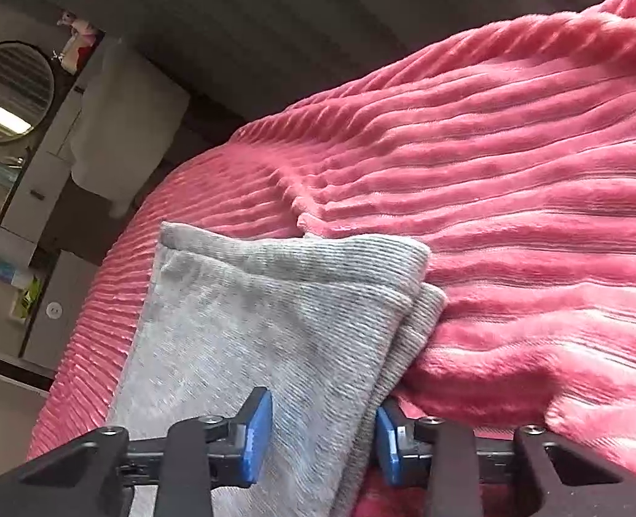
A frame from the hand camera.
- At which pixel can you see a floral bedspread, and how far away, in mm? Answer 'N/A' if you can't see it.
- N/A
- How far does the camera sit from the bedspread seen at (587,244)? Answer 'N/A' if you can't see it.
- 129 mm
